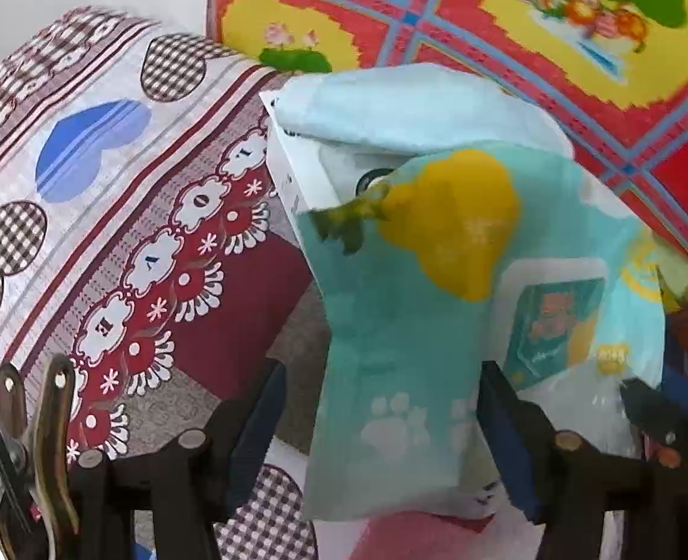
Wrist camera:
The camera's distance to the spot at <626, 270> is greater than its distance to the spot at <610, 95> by 22mm.
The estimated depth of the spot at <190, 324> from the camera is 151mm.
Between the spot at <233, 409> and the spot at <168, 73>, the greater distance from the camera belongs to the spot at <168, 73>.
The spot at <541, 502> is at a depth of 59mm.
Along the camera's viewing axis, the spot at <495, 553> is 133mm out.
